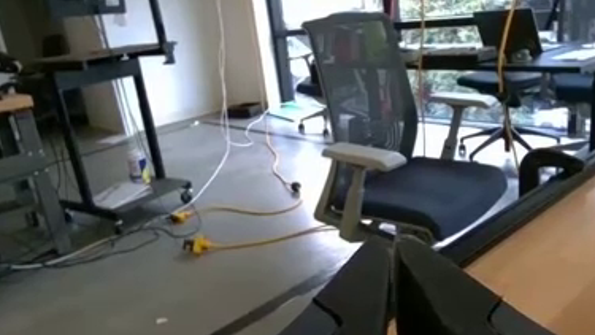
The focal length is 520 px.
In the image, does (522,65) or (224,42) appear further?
(224,42)

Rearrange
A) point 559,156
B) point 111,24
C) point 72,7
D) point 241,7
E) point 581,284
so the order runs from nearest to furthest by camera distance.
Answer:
point 581,284, point 559,156, point 72,7, point 111,24, point 241,7

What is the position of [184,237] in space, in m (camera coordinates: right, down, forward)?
(-0.573, 0.360, 2.696)

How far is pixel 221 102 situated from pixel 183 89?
441 mm

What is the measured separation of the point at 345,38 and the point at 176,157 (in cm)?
266.5

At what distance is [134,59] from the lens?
9.597ft

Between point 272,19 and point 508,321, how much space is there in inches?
204.64

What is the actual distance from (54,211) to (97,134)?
2464 mm

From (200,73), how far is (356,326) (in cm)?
528.9

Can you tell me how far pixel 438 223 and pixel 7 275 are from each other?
215.5 cm

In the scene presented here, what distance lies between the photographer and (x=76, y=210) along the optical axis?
299.3 cm

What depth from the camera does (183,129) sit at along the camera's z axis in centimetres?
514.4

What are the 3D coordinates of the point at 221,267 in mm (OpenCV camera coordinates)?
(-335, 446, 2321)

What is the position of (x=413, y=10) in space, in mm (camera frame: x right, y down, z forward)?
(890, -1202, 3878)

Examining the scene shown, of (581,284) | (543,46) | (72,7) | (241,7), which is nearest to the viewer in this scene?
(581,284)

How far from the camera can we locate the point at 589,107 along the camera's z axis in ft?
8.127

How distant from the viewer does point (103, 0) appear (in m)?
3.119

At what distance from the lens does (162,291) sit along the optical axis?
217.9cm

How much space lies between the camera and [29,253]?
2696 millimetres

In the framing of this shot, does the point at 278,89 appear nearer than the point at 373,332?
No

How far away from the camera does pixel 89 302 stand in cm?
218.5

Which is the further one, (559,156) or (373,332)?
(559,156)

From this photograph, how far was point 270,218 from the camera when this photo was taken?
2.768m
